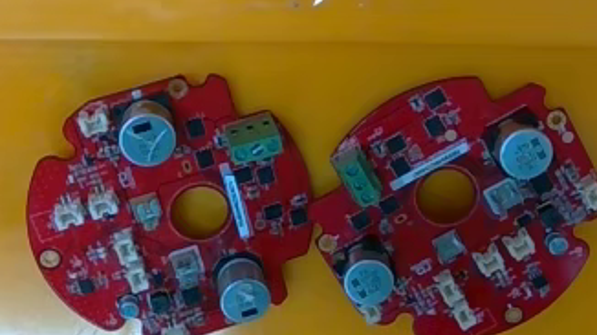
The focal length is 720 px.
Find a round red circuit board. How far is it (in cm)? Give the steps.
Location: (528, 174)
Edge pixels: (334, 272), (583, 147)
Apparent size = sqrt((583 - 334)**2 + (272 - 147)**2) = 279 px
True size ~ 9.0 cm
Distance = focal length * true size / apparent size = 720 * 9.0 / 279 = 23.2 cm
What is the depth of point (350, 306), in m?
0.26
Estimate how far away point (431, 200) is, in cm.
24.1
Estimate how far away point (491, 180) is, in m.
0.23
